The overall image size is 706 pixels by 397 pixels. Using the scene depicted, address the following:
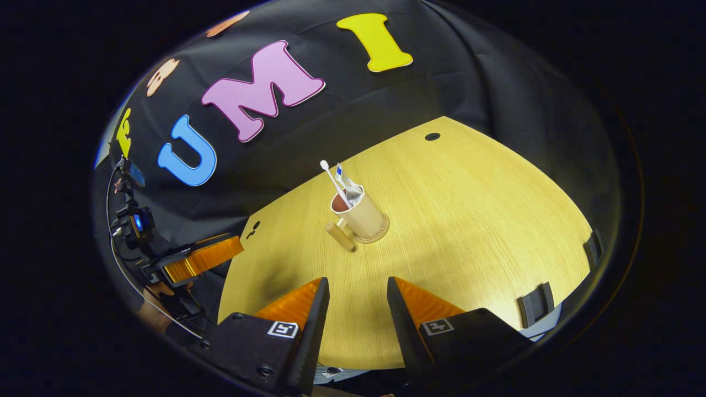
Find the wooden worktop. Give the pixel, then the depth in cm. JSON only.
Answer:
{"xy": [469, 220], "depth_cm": 25.1}

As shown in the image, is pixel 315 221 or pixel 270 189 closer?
pixel 315 221

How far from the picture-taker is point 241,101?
39.3 cm

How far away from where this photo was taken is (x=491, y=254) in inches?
7.48

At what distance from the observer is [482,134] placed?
0.365 m

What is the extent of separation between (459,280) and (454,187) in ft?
0.674

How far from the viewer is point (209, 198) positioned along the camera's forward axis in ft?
2.137

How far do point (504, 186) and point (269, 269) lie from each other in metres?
0.640

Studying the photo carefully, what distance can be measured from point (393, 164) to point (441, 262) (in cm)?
34.5

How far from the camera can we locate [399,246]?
0.981 feet

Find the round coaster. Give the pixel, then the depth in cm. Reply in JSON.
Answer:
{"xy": [380, 234], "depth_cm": 34.1}

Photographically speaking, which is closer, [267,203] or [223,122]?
[223,122]

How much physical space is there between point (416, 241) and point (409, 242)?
0.041 ft

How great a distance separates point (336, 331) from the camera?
229 mm

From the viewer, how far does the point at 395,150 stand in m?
0.538

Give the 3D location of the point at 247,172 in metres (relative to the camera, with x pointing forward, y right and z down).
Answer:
(0.618, -0.432, -0.142)

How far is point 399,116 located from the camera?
55.0 cm

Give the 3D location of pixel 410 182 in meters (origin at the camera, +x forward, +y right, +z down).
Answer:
(0.400, 0.134, -0.055)

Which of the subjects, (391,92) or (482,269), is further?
(391,92)
